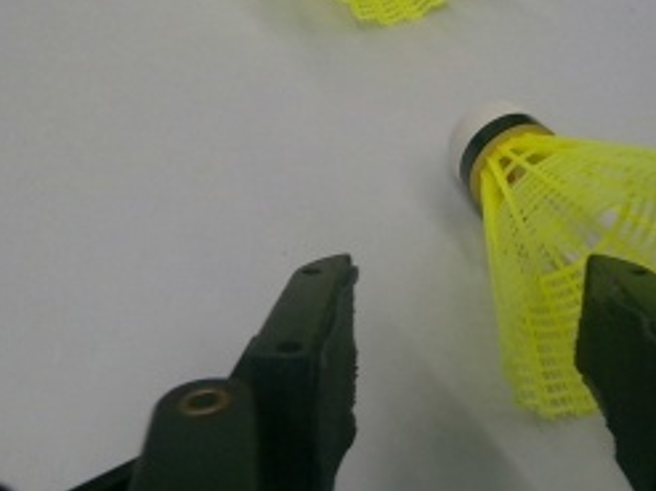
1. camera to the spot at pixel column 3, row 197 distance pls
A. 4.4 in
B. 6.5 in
B.
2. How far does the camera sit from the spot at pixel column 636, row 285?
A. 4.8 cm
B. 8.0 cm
B.
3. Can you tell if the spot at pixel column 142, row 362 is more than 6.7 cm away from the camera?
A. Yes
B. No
A.
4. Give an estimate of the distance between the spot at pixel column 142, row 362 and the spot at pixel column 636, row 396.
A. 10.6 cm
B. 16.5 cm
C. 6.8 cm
A.
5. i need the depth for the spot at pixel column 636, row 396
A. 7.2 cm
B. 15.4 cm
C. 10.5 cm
A.
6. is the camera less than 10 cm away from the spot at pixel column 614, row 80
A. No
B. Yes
A.
